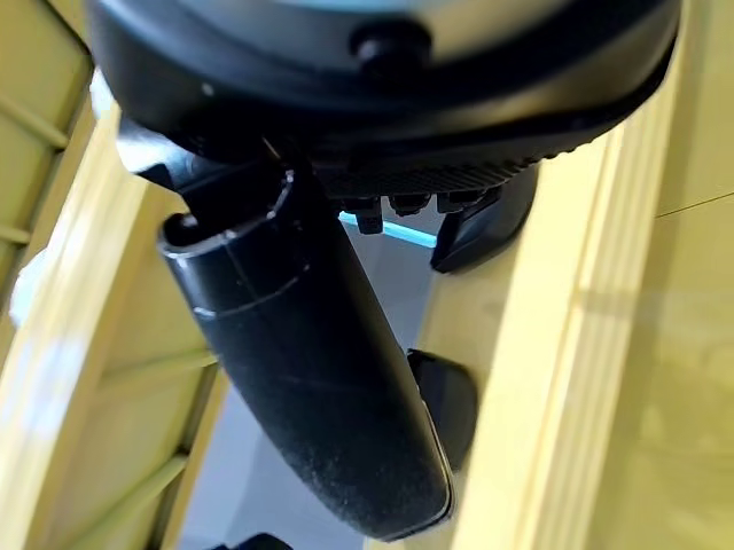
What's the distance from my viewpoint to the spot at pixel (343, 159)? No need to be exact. 6 cm.
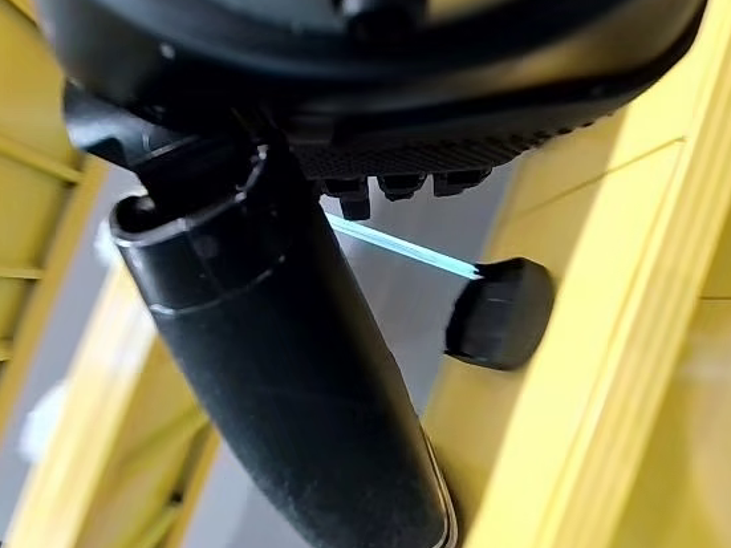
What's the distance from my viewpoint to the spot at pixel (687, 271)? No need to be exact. 32 cm.
